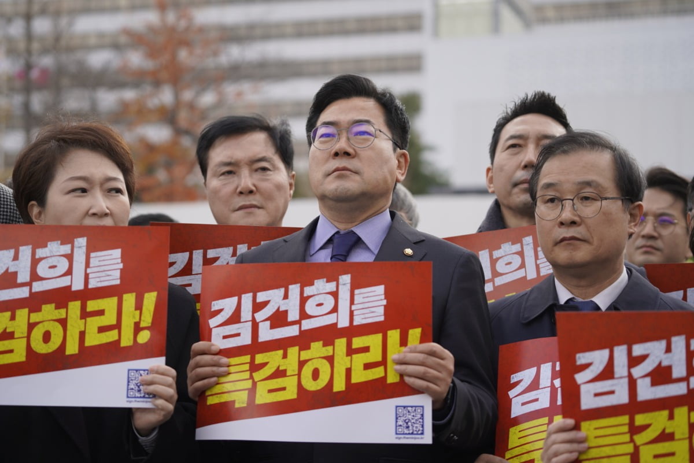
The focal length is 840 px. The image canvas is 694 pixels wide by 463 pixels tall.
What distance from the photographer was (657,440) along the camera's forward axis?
234 centimetres

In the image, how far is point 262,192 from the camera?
13.0 feet

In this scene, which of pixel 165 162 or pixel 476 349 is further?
pixel 165 162

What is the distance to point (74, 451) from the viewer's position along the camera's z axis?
8.74ft

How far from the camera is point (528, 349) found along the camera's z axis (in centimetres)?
273

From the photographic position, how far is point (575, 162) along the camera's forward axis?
9.67 ft

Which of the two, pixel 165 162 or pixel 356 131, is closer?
pixel 356 131

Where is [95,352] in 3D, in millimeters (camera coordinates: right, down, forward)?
(-783, 378, 2609)

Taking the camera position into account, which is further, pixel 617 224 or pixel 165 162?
pixel 165 162

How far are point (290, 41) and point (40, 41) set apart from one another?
17354mm

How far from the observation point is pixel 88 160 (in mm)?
3047

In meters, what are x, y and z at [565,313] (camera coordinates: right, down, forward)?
(0.63, 0.23, 2.40)

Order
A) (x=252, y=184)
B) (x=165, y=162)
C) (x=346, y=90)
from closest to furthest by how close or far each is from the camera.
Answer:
(x=346, y=90), (x=252, y=184), (x=165, y=162)

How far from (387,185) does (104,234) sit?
3.24 ft

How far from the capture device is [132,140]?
22.0 metres

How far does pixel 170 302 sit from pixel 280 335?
515 mm

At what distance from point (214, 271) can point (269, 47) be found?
36363mm

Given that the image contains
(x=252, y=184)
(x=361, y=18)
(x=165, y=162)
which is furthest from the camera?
(x=361, y=18)

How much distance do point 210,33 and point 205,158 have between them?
26.6 metres

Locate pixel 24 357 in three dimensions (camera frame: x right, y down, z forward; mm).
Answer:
(-1008, 393, 2613)

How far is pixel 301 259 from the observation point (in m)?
2.92

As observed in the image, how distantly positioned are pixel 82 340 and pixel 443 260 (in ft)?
3.87

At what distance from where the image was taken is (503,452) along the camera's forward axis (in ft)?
8.79
